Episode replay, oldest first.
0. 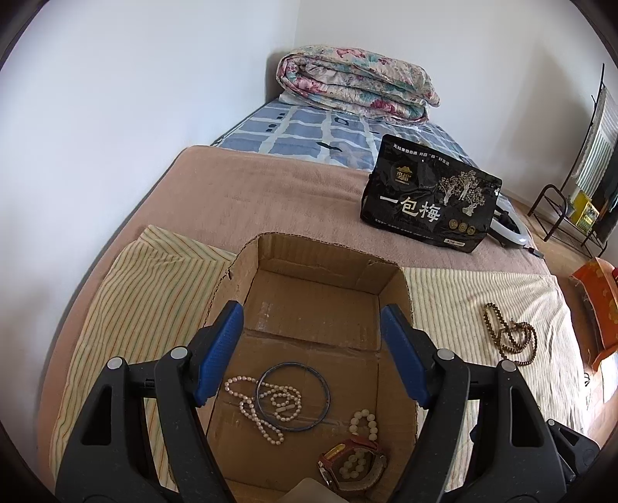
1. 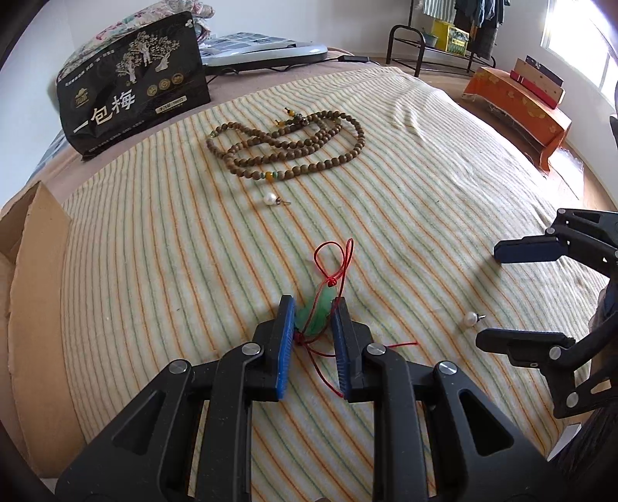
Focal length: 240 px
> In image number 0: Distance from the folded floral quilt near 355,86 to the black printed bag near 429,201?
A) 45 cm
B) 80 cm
B
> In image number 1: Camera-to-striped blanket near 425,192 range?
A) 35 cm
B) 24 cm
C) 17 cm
C
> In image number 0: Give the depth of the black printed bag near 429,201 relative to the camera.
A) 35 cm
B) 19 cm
A
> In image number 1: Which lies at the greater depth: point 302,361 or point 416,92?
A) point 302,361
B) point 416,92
B
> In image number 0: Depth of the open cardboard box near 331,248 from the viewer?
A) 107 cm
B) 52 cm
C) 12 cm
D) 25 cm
D
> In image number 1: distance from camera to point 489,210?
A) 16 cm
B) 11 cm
A
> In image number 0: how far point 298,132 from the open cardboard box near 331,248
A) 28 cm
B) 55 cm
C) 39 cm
B
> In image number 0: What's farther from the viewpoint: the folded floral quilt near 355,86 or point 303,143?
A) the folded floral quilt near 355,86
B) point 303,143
A
